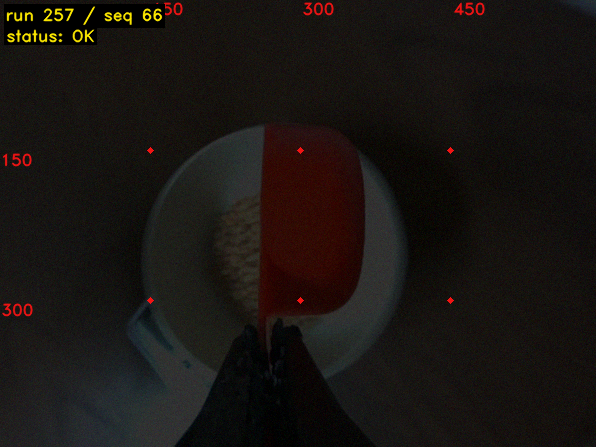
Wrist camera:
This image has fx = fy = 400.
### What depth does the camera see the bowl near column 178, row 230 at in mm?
293 millimetres

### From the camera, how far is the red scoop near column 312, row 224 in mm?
97 millimetres

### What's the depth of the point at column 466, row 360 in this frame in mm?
319 millimetres

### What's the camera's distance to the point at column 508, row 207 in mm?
332 millimetres

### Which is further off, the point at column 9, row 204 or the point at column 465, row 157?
the point at column 9, row 204

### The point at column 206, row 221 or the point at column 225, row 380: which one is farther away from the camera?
the point at column 206, row 221

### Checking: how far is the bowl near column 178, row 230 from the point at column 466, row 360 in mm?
239 millimetres

